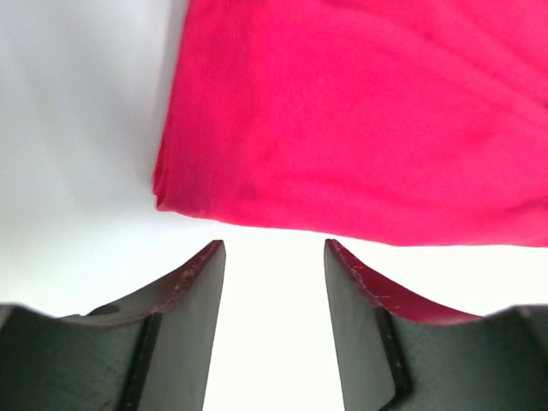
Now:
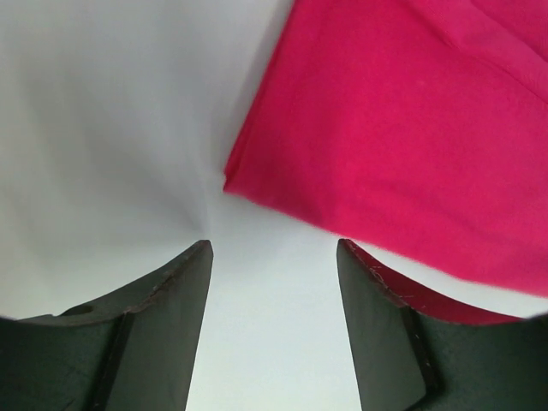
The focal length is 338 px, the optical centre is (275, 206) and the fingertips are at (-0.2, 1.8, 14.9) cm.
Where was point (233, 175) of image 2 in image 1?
[163, 193]
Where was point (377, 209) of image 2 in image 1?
[302, 198]
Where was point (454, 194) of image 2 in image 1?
[373, 173]
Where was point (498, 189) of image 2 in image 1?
[414, 161]
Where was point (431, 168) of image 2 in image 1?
[347, 153]
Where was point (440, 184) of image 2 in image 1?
[358, 166]
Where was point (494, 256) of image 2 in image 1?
[421, 219]
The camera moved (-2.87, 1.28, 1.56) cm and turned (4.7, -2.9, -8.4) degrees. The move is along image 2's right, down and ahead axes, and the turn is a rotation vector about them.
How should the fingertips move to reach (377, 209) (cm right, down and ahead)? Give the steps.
Match in image 1: (302, 198)
Lens distortion: small
With the camera's turn undone = (302, 198) rotated by (-4.7, 2.9, 8.4) degrees = (318, 231)
Disparity in x = 318 - 377 = -59 px
Pixels from centre = 318 - 275 = 43 px
Depth = (focal length × move right - pixels from centre × move ahead) / disparity = (338 × (-2.87) - 43 × 1.56) / (-59) = (-970.06 - 67.08) / (-59) = -1037.14 / (-59) = 17.6 cm
Right of the camera = (x - centre x) × depth / focal length = (377 - 275) × 17.6 / 338 = 5.3 cm
Down from the camera = (y - centre y) × depth / focal length = (209 - 206) × 17.6 / 338 = 0.2 cm
From the fingertips = (right, down, depth) - fingertips = (5.3, 0.2, 17.6) - (-0.2, 1.8, 14.9) = (5.5, -1.6, 2.7) cm
Is that point where the fingertips would close? no
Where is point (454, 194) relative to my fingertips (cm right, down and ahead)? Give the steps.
Match in image 1: (373, 173)
Lens distortion: small
With the camera's turn undone = (373, 173) rotated by (-4.7, 2.9, 8.4) degrees = (393, 217)
Disparity in x = 393 - 454 = -61 px
Pixels from centre = 393 - 275 = 118 px
Depth = (focal length × move right - pixels from centre × move ahead) / disparity = (338 × (-2.87) - 118 × 1.56) / (-61) = (-970.06 - 184.08) / (-61) = -1154.14 / (-61) = 18.9 cm
Right of the camera = (x - centre x) × depth / focal length = (454 - 275) × 18.9 / 338 = 10.0 cm
Down from the camera = (y - centre y) × depth / focal length = (194 - 206) × 18.9 / 338 = -0.7 cm
From the fingertips = (right, down, depth) - fingertips = (10.0, -0.7, 18.9) - (-0.2, 1.8, 14.9) = (10.2, -2.5, 4.0) cm
Is that point where the fingertips would close? no
